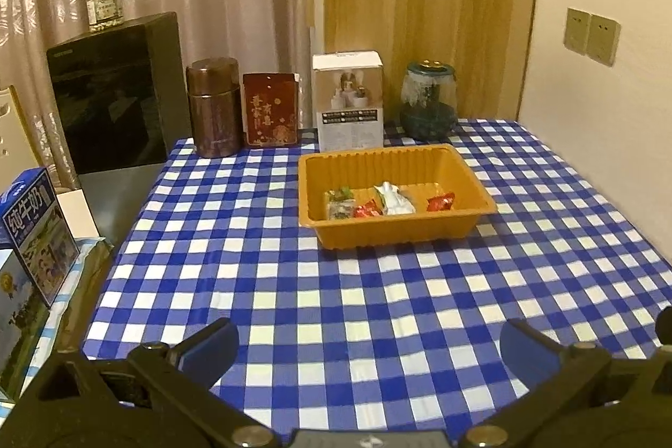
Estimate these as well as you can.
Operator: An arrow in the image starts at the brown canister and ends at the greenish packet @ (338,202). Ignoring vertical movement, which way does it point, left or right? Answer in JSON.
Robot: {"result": "right"}
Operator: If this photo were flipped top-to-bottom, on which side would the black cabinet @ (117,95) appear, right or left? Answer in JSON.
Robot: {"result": "left"}
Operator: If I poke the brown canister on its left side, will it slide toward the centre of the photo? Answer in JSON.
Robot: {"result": "yes"}
